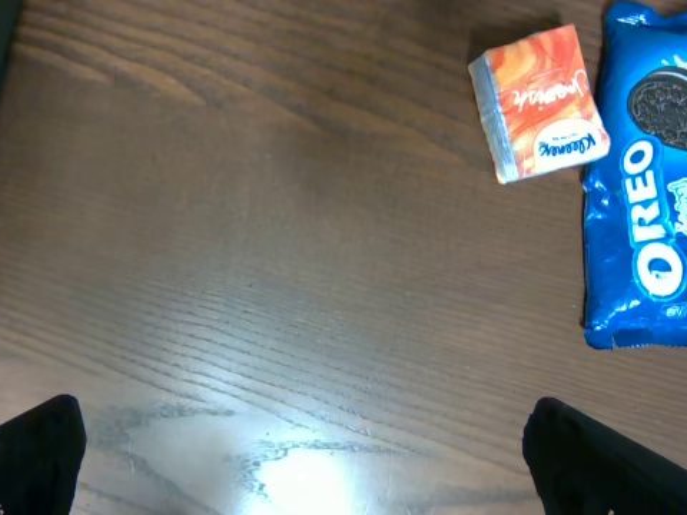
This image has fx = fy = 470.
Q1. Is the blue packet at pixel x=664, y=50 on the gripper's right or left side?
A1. right

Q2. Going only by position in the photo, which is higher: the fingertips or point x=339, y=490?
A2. the fingertips

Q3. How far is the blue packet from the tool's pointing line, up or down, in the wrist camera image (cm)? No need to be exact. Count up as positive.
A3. 6

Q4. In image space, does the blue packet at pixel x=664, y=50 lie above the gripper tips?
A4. yes

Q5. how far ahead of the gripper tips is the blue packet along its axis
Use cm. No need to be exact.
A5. 20

